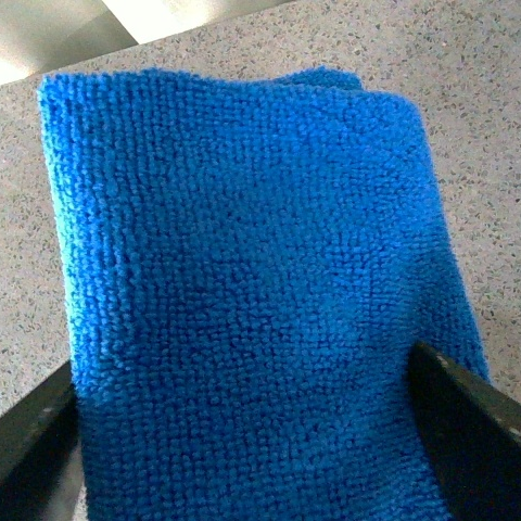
The straight-line distance between the gripper tips and the bright blue fluffy microfibre towel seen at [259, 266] is 2.8 cm.
